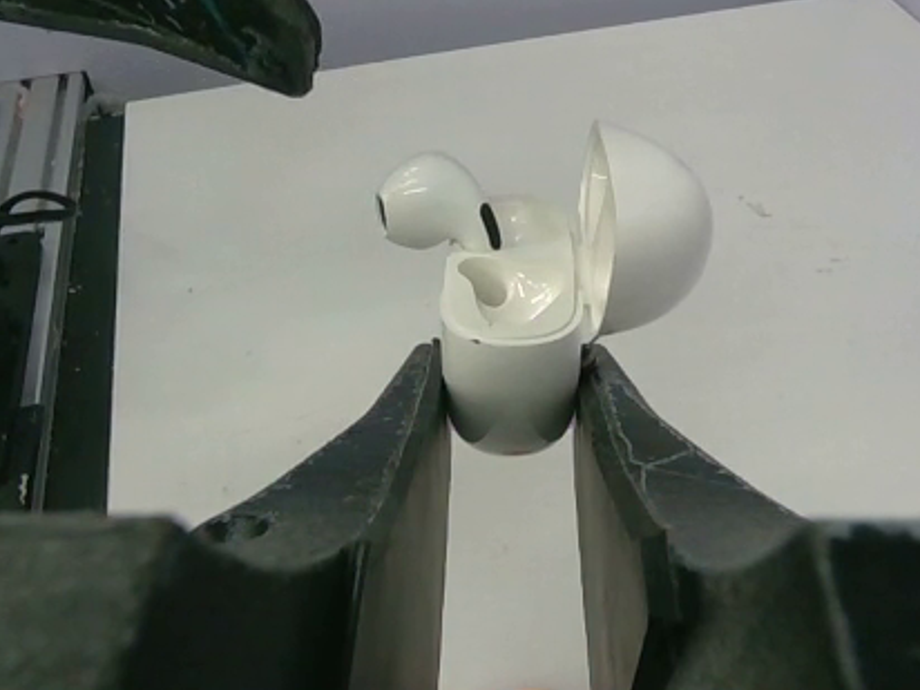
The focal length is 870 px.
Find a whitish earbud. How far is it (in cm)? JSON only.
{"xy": [429, 197], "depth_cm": 13.1}
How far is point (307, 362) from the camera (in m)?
0.51
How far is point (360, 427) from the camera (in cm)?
10.4
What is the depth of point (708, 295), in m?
0.55
